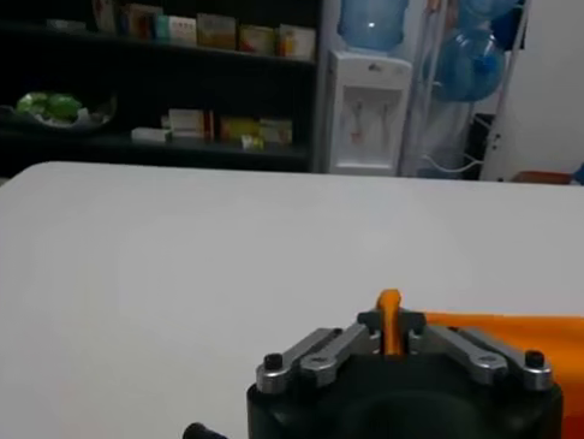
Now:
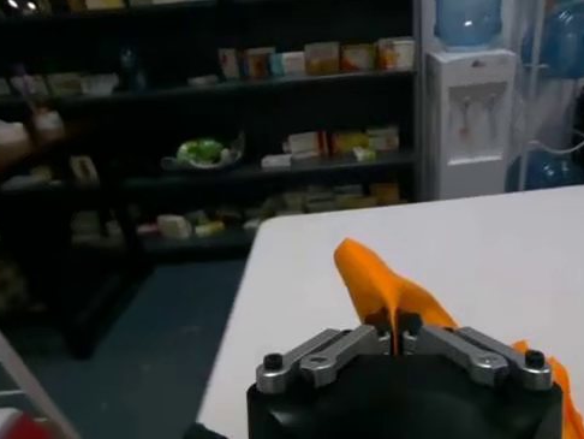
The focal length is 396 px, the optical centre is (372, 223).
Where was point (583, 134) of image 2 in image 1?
[470, 157]
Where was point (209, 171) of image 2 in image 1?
[60, 131]
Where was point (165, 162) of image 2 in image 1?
[0, 112]
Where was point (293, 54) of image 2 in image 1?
[183, 20]
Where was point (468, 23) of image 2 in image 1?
[371, 24]
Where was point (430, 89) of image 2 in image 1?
[328, 86]
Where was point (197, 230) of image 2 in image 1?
hidden
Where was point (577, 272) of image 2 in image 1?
[382, 255]
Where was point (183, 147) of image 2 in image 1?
[27, 97]
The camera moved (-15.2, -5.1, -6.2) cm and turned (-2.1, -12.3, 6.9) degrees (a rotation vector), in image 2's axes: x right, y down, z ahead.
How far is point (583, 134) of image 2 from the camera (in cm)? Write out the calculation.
Match in image 1: (470, 157)
Lens distortion: small
With the camera's turn undone = (470, 157) rotated by (2.1, 12.3, -6.9) degrees = (557, 118)
Disparity in x = 557 − 583 = -26 px
Pixels from centre = 557 − 372 = 185 px
Depth = (focal length × move right − pixels from centre × move ahead) / disparity = (396 × (-15.2) − 185 × (-6.2)) / (-26) = (-6019.2 − (-1147)) / (-26) = -4872.2 / (-26) = 187.4 cm
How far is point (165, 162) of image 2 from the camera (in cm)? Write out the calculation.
Match in image 1: (0, 112)
Lens distortion: small
With the camera's turn undone = (0, 112) rotated by (2.1, 12.3, -6.9) degrees = (123, 149)
Disparity in x = 123 − 165 = -42 px
Pixels from centre = 123 − 372 = -249 px
Depth = (focal length × move right − pixels from centre × move ahead) / disparity = (396 × (-15.2) − (-249) × (-6.2)) / (-42) = (-6019.2 − 1543.8) / (-42) = -7563 / (-42) = 180.1 cm
